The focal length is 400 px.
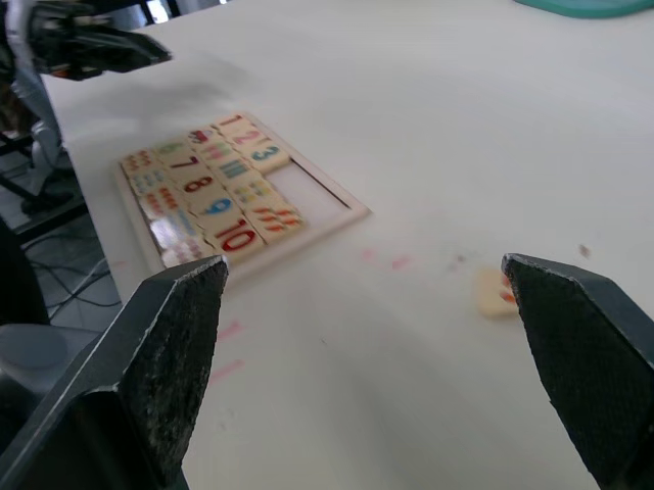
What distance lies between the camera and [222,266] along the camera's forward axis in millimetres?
99

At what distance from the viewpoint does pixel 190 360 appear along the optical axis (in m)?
0.075

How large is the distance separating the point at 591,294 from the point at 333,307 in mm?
134

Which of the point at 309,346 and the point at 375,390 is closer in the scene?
the point at 375,390

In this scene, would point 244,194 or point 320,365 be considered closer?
point 320,365

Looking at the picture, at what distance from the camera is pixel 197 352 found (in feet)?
0.258

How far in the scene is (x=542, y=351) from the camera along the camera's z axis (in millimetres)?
86

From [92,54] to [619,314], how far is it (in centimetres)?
42.9

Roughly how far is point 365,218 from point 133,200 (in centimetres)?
17.4

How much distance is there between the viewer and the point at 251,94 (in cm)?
40.1

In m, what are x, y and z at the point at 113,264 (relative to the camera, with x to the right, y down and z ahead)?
(-0.130, 0.015, 0.244)

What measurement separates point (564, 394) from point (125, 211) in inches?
11.29

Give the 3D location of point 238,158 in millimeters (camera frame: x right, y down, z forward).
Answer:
(-66, -63, 307)

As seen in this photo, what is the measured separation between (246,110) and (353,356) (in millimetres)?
280

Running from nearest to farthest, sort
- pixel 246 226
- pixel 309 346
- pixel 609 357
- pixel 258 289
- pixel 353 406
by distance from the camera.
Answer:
pixel 609 357, pixel 353 406, pixel 309 346, pixel 258 289, pixel 246 226

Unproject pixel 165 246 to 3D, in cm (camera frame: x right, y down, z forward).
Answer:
(-9.8, 0.4, 24.3)

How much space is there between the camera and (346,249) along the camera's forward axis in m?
0.222

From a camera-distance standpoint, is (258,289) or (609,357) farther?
(258,289)

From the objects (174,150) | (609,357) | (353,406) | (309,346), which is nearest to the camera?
(609,357)

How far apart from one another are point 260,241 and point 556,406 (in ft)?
0.584

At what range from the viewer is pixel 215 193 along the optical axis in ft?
0.904

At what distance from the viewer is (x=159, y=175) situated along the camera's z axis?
308 mm

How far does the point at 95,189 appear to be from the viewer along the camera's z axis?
315 mm
